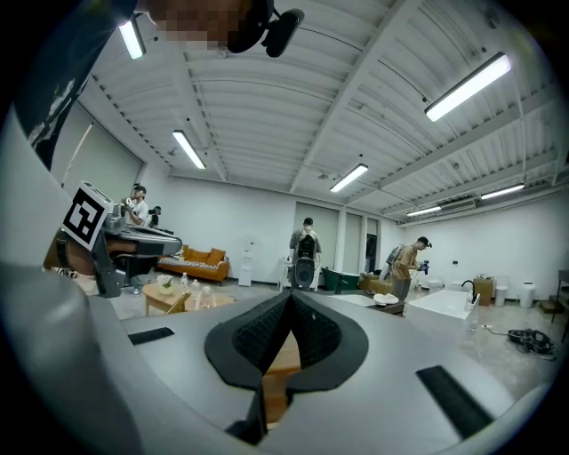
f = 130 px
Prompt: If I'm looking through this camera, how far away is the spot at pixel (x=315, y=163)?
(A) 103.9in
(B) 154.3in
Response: A

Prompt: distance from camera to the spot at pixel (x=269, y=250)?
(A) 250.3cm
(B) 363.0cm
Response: B

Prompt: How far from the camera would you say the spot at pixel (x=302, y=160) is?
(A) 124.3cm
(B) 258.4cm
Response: B

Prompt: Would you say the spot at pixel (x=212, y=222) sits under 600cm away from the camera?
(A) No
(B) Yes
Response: B

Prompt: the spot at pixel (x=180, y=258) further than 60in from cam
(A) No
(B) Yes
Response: B

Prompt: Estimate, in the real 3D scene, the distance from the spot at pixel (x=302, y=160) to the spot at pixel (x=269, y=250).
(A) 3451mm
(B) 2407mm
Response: B

